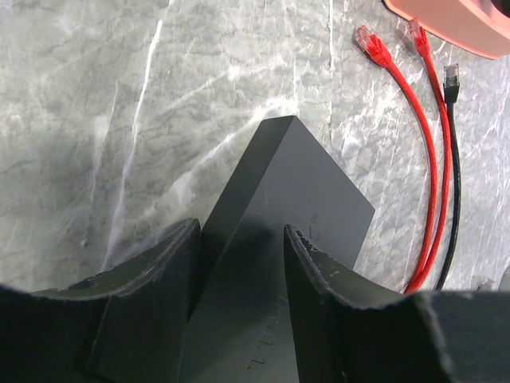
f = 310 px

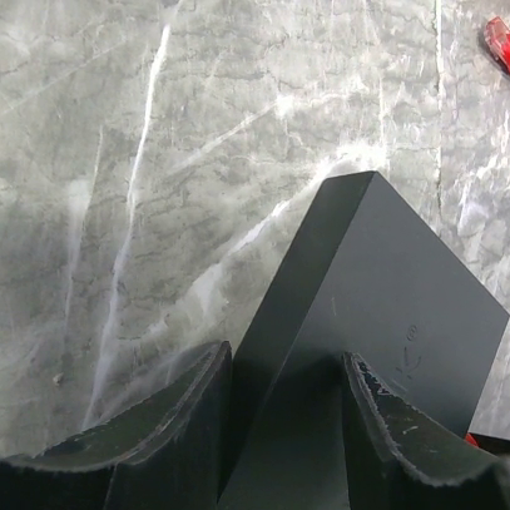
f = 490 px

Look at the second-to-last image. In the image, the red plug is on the right.
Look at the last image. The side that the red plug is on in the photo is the right.
